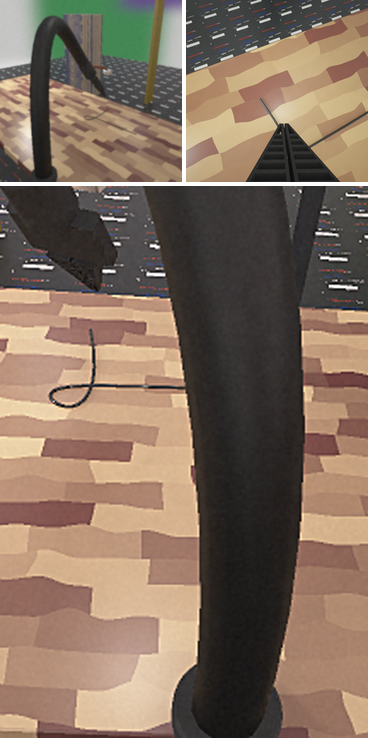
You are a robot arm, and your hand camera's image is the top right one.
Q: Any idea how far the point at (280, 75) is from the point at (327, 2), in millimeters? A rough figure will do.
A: 1571 millimetres
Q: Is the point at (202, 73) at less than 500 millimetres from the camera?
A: Yes
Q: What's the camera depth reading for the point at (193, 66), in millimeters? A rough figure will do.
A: 1022 millimetres
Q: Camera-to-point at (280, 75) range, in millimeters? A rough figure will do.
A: 229 millimetres
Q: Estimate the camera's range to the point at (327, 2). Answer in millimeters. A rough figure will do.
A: 1244 millimetres
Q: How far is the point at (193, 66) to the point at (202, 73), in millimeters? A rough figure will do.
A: 1060 millimetres
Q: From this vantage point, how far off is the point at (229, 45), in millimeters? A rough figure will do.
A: 1081 millimetres
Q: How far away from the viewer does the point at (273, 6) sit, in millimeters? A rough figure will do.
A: 1192 millimetres
